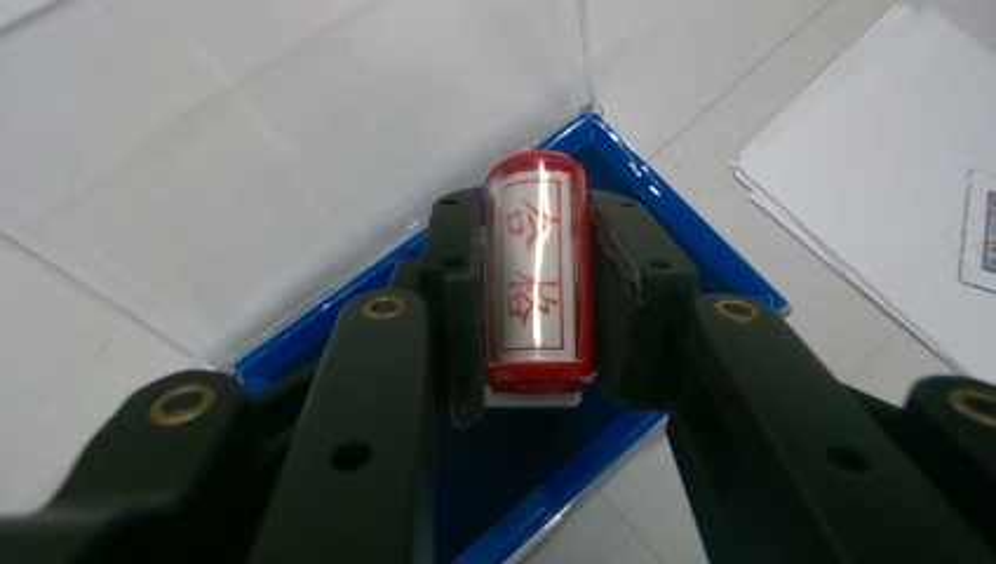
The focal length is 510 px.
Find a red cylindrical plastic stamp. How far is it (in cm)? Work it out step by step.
Location: (536, 226)
Edge pixels: (539, 151), (539, 393)
Span in pixels = 393 - 151 = 242 px
Actual span ≈ 4.9 cm
Depth = focal length × actual span / span in pixels = 510 × 4.9 / 242 = 10.3 cm
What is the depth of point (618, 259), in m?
0.09
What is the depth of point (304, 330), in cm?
13.9
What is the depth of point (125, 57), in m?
0.19
